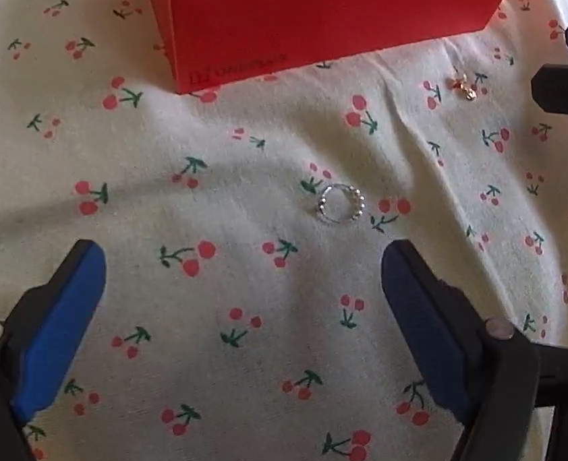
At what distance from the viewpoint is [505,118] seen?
0.18 meters

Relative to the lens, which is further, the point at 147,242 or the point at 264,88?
the point at 264,88

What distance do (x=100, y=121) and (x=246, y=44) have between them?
0.204 feet

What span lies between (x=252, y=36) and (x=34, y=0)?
11.4 cm

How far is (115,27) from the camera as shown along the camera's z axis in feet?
0.51

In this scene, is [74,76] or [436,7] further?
[436,7]

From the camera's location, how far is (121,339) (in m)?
0.12

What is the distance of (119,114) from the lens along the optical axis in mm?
140

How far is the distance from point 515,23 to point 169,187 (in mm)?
219

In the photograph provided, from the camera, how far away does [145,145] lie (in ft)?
0.45

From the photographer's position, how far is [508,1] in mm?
206

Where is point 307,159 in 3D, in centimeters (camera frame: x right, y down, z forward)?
(0.9, -2.7, 16.0)

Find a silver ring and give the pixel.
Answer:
(340, 202)

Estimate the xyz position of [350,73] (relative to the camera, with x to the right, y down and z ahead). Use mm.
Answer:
(30, -66, 168)

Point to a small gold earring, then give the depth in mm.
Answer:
(462, 85), 182 mm

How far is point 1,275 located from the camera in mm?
123

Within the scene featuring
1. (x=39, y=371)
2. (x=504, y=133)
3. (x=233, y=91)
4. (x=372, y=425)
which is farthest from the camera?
(x=504, y=133)

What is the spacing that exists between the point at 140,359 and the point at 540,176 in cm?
19.0

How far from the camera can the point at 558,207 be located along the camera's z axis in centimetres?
17.1

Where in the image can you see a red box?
[325, 9]
